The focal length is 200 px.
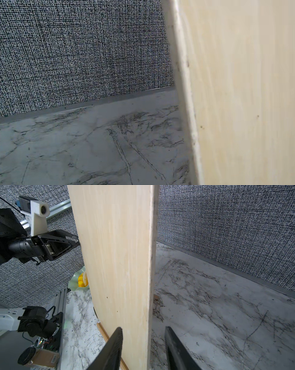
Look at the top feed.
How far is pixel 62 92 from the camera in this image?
54.8 cm

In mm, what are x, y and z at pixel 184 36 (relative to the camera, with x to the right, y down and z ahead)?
(14, -19, 71)

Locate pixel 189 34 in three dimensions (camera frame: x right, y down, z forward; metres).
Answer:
(0.016, -0.020, 0.072)

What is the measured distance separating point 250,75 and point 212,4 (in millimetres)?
43

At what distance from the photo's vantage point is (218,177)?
0.093 metres

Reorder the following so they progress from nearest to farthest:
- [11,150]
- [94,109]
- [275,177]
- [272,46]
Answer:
[272,46]
[275,177]
[11,150]
[94,109]

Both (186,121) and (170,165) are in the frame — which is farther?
(170,165)

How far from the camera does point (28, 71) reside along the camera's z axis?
0.501m

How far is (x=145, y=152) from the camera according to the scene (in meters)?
0.441

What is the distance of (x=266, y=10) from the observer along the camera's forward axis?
96 millimetres

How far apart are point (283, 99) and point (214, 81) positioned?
7.5 centimetres

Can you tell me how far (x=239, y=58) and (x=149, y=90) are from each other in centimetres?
50.2

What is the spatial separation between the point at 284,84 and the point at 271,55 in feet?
0.095

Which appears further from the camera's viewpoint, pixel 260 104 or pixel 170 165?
pixel 170 165

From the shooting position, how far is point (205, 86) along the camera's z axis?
8.1 centimetres

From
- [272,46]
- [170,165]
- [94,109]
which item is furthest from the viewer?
[94,109]

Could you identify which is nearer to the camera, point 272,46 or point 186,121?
point 186,121

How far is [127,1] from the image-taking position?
0.474m

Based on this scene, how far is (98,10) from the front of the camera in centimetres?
46.8

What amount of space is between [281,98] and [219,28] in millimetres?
77

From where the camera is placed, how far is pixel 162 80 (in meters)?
0.625

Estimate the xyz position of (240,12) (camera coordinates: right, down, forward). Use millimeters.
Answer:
(43, -35, 86)

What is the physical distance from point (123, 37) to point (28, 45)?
7.56 inches
